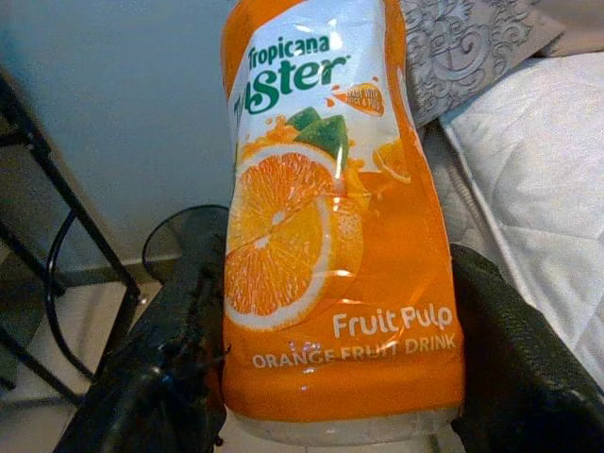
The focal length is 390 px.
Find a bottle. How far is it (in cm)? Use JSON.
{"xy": [330, 227], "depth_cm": 6.6}
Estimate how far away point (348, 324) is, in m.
0.062
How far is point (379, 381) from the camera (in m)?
0.061
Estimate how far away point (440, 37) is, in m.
0.462
